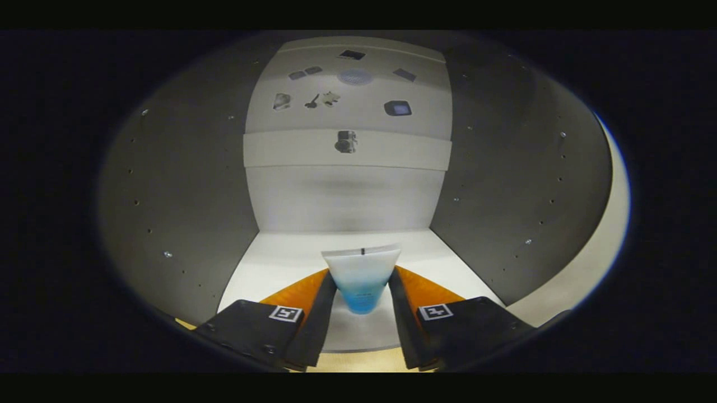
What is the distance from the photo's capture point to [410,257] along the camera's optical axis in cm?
26.0

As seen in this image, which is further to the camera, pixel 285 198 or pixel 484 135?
pixel 285 198

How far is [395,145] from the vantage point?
0.870 ft

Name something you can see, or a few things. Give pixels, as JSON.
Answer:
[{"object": "cabinet", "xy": [185, 196]}, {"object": "tube", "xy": [362, 277]}]

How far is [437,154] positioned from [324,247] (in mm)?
254

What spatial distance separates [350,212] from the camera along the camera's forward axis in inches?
12.22

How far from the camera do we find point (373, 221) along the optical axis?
1.065 ft

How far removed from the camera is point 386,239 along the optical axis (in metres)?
0.311

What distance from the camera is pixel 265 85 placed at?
197mm

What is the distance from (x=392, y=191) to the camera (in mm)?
301

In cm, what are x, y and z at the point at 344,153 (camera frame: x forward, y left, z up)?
(26.2, 2.6, 9.6)

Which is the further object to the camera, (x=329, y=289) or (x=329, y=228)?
(x=329, y=228)

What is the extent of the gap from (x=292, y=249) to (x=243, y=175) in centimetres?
15.5

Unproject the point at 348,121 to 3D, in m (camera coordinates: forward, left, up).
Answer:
(0.246, 0.020, 0.150)

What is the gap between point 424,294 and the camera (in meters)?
0.094

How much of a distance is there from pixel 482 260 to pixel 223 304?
1.091 feet

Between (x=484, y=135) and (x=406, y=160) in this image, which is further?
(x=406, y=160)
